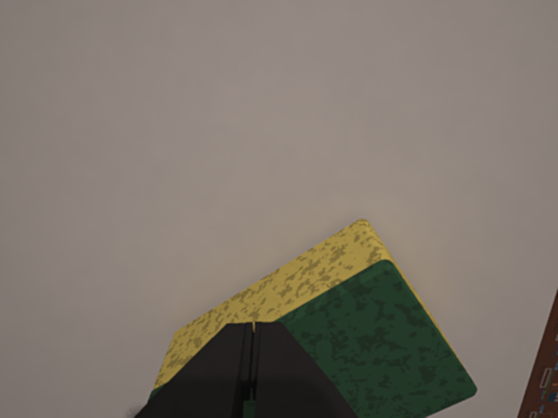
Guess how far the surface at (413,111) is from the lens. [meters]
~0.132 meters.

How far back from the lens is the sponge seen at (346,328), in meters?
~0.120 meters.

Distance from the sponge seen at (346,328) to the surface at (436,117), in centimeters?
~8.6 centimeters.

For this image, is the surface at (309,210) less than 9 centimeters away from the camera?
No.

